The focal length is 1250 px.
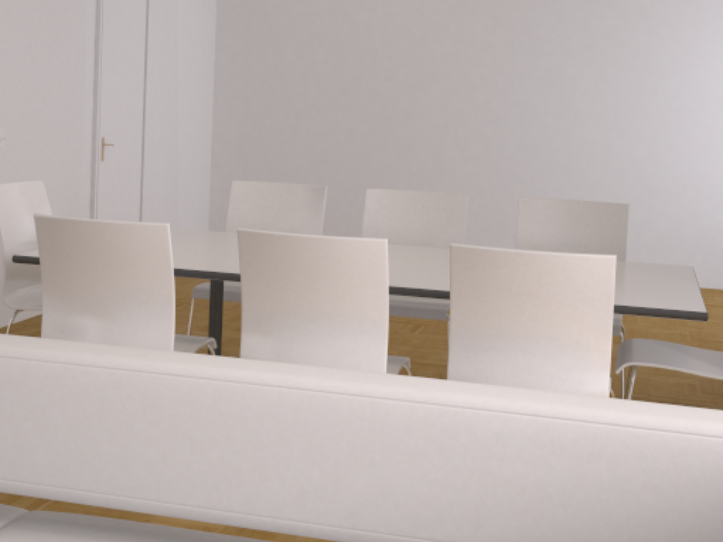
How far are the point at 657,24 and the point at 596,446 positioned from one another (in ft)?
26.8

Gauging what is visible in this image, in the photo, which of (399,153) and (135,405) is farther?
(399,153)

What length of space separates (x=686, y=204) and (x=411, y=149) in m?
2.16

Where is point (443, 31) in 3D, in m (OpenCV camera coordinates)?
(0.66, -1.92, 10.06)

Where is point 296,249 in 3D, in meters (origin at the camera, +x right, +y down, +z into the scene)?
(-0.20, -0.07, 3.83)

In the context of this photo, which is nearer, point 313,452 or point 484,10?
point 313,452

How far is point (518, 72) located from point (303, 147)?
1856 mm

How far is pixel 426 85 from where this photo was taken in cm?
1013

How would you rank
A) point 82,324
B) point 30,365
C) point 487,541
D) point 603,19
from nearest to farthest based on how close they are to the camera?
point 487,541 → point 30,365 → point 82,324 → point 603,19

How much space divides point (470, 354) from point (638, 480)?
5.91 ft

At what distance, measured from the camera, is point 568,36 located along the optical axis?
32.3 feet

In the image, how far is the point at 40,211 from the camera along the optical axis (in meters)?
5.29

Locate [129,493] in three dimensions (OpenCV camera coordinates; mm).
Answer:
(-410, 392, 2222)

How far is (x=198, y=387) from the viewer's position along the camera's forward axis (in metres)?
2.21

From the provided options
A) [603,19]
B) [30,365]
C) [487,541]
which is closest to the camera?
[487,541]

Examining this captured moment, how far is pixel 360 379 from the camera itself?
7.21ft

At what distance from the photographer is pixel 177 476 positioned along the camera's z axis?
7.22 ft

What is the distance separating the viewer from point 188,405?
2207mm

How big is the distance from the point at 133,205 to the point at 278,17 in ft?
7.70

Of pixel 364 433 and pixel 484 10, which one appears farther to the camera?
pixel 484 10

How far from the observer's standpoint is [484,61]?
32.9 ft

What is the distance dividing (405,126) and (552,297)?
662cm

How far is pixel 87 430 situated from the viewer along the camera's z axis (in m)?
2.24
